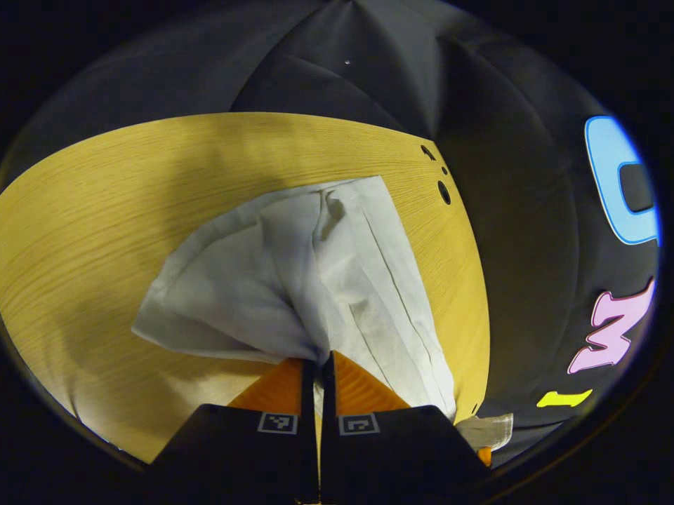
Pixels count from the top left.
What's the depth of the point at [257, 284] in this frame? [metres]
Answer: Roughly 0.117 m
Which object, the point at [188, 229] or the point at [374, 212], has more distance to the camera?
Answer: The point at [374, 212]
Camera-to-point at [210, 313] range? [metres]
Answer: Roughly 0.101 m
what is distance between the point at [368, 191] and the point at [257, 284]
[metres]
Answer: Roughly 0.148 m
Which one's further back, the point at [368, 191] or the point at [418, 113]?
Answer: The point at [418, 113]
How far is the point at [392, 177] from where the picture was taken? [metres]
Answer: Roughly 0.263 m
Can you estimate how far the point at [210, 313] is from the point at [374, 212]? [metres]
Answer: Roughly 0.168 m
